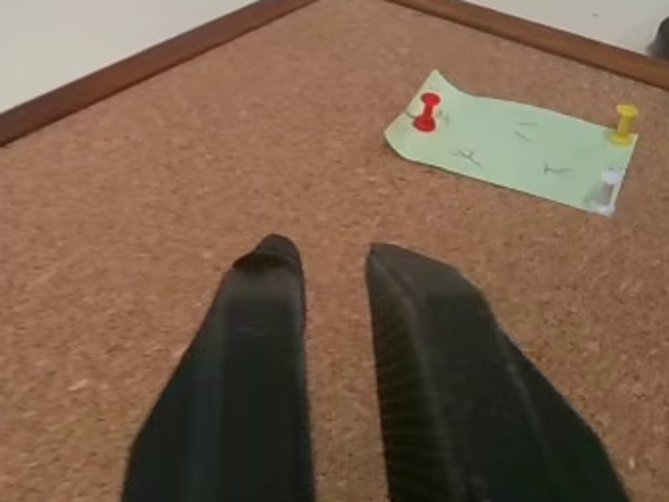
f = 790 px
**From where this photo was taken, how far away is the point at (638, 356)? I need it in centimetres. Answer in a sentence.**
The point at (638, 356) lies at roughly 19.5 centimetres from the camera.

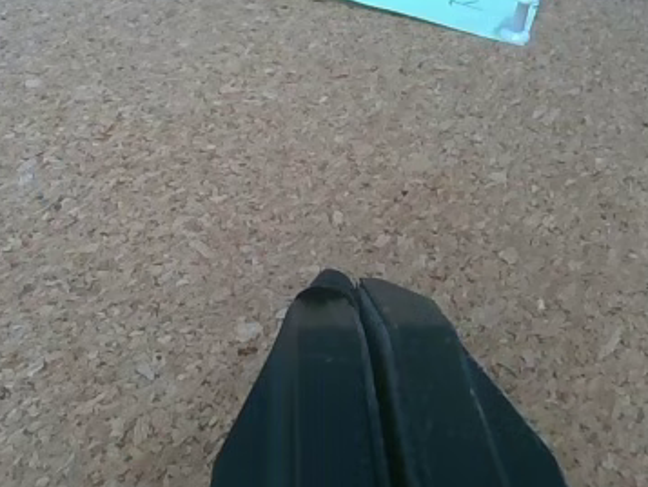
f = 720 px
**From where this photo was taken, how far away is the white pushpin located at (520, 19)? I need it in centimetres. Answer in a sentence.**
The white pushpin located at (520, 19) lies at roughly 18.8 centimetres from the camera.

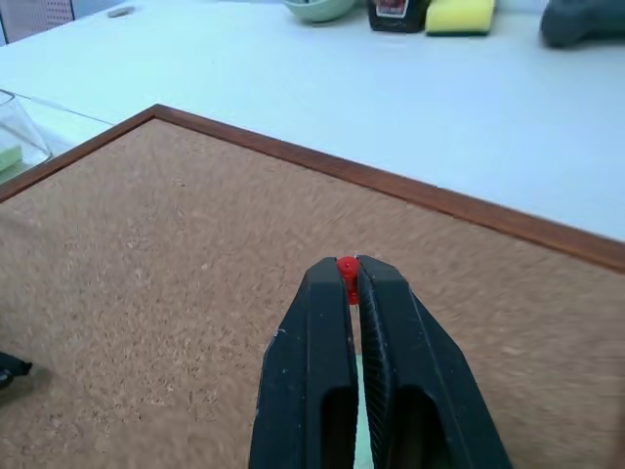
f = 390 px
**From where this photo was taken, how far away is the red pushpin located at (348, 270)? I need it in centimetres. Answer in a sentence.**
The red pushpin located at (348, 270) lies at roughly 9.2 centimetres from the camera.

